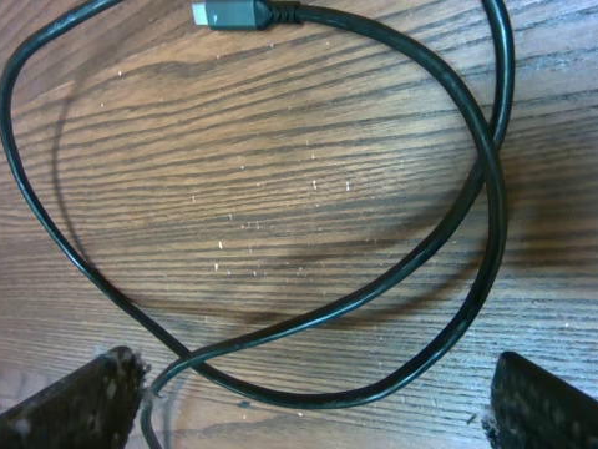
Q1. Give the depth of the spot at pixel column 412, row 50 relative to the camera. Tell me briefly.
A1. It's roughly 11.7 cm from the lens.

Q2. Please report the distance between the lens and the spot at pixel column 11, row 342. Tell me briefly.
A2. I'd say 29.0 cm.

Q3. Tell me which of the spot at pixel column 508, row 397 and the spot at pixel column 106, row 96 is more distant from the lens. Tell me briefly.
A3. Farther: the spot at pixel column 106, row 96

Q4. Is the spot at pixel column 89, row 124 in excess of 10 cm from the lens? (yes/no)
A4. Yes.

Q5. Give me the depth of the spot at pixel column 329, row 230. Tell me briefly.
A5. The spot at pixel column 329, row 230 sits about 14.8 cm away.

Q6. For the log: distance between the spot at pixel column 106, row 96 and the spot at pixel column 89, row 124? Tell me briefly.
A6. Straight line: 1.9 cm.

